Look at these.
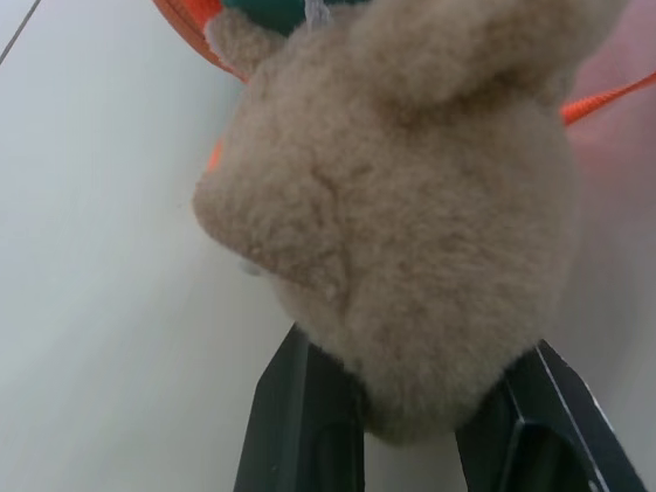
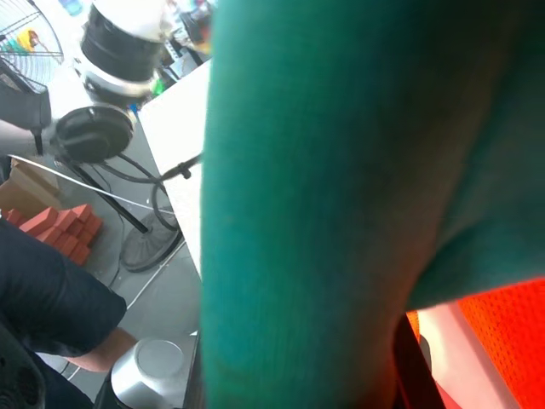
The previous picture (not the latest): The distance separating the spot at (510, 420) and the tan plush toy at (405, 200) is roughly 3 centimetres.
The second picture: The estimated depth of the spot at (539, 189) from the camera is 6 centimetres.
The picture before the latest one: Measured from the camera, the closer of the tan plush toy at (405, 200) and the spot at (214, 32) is the tan plush toy at (405, 200).
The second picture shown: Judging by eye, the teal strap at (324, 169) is 5 centimetres from the camera.
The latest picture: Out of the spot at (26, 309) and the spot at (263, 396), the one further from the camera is the spot at (26, 309).
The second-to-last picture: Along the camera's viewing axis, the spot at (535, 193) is 6 centimetres out.
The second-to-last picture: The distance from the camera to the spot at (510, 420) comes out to 6 centimetres.
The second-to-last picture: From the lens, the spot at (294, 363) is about 6 centimetres away.
